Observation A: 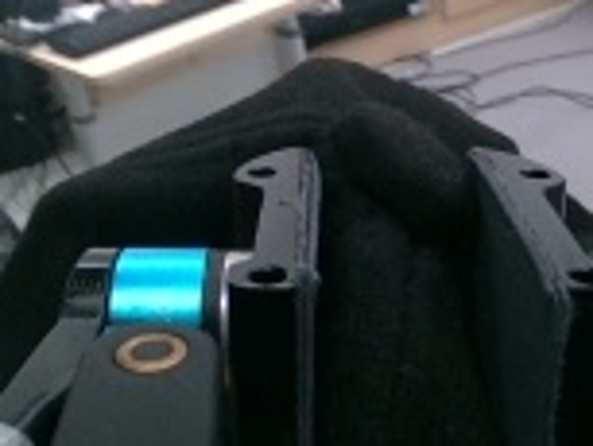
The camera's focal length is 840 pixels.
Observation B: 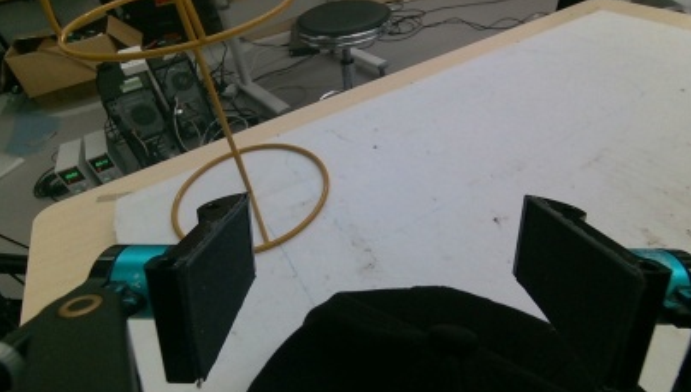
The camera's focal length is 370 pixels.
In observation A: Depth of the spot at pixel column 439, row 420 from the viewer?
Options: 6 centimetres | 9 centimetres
9 centimetres

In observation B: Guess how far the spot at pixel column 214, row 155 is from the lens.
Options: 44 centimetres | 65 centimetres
44 centimetres

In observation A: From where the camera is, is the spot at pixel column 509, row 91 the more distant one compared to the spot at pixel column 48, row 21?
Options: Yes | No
Yes

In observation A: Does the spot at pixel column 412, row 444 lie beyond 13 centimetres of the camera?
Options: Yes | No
No

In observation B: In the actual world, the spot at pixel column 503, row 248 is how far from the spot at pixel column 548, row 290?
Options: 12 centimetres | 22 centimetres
22 centimetres

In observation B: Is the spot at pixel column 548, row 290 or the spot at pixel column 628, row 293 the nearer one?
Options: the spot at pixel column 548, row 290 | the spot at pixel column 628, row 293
the spot at pixel column 628, row 293

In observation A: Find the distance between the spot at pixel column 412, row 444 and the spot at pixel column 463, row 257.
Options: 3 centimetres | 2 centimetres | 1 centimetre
3 centimetres

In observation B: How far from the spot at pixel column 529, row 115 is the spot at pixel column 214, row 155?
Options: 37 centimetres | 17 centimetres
37 centimetres

